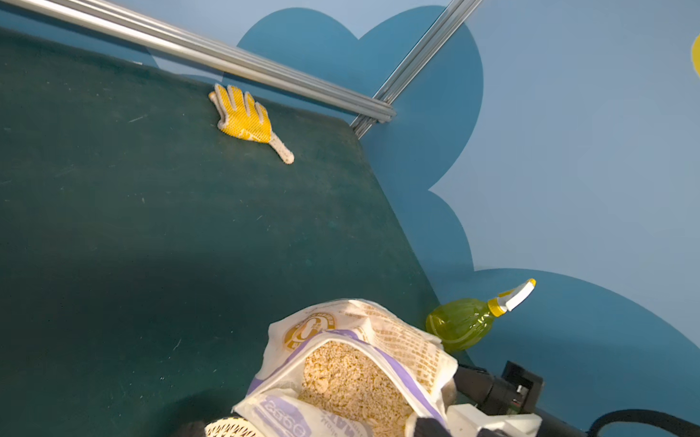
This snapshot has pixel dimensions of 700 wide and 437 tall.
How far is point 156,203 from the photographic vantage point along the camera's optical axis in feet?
1.312

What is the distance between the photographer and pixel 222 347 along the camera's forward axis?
36.9 centimetres

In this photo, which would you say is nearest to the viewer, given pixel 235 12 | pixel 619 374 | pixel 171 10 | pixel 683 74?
pixel 171 10

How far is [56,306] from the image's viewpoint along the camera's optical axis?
0.917ft

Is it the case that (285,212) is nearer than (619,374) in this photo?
Yes

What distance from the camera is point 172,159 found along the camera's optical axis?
1.471ft

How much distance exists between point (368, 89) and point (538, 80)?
353mm

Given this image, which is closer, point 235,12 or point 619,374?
point 235,12

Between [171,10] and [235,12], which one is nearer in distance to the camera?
[171,10]

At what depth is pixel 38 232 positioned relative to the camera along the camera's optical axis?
29.8 centimetres

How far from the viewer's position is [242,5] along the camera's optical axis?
530mm

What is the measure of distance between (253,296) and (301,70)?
47.3cm

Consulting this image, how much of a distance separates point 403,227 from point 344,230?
26.3 centimetres

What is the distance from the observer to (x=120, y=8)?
1.386ft

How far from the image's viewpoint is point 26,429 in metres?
0.228

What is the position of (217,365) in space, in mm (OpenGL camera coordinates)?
(-157, -162, -355)

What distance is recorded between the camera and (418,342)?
0.765 feet

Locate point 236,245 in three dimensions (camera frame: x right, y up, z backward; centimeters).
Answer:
(-16.7, -3.7, -45.2)

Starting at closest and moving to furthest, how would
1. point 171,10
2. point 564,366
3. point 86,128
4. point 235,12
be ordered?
point 86,128
point 171,10
point 235,12
point 564,366

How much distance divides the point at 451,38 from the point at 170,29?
576mm

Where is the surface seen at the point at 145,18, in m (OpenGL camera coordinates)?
(-0.295, 0.268, -0.445)

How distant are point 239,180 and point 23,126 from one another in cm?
26.9

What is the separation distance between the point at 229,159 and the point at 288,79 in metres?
0.218
